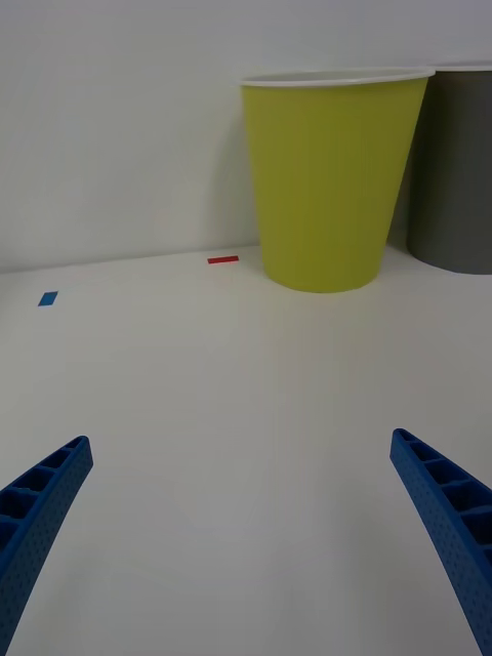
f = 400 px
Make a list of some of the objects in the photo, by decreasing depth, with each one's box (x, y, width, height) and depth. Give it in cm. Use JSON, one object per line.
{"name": "dark gray cup", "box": [407, 64, 85, 210], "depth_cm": 49.0}
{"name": "yellow-green paper cup", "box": [242, 68, 193, 224], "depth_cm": 39.4}

